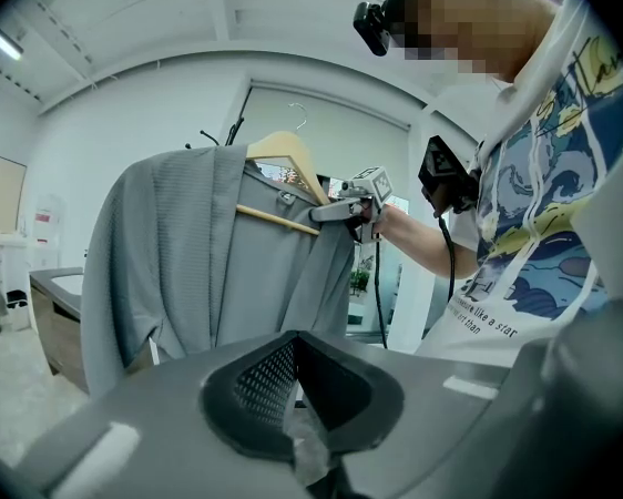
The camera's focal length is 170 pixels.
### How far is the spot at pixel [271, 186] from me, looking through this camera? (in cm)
~26.9 centimeters

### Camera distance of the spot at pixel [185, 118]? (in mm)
~840 millimeters

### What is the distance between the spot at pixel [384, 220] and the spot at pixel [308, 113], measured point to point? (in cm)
~136.4 centimeters

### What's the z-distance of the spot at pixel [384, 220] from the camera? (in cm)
~37.2 centimeters

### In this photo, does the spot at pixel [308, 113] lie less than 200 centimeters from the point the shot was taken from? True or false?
true

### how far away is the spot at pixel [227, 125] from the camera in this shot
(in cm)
~95.5 centimeters

